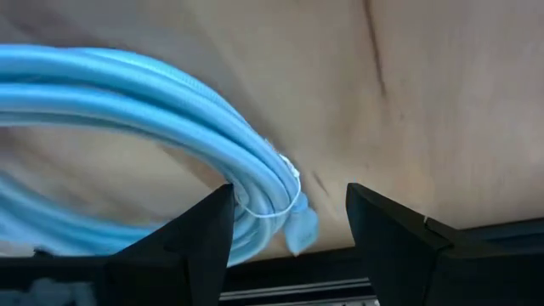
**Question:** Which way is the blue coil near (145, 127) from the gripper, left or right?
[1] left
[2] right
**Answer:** [1] left

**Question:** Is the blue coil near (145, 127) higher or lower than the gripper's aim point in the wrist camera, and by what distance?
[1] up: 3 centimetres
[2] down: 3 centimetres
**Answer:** [1] up: 3 centimetres

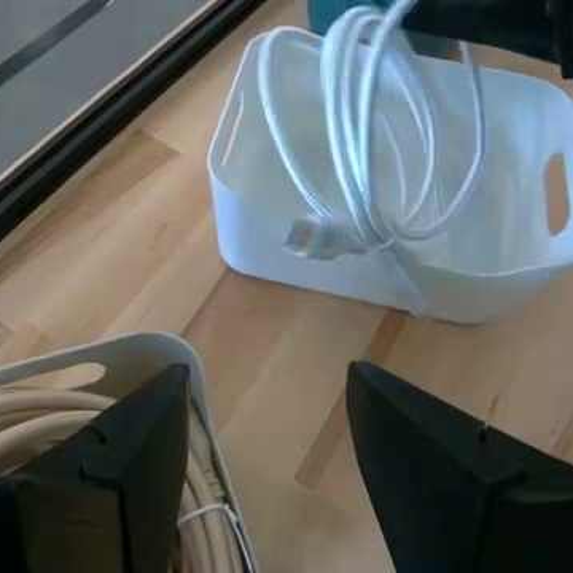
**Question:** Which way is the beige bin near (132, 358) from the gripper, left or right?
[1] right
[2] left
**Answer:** [2] left

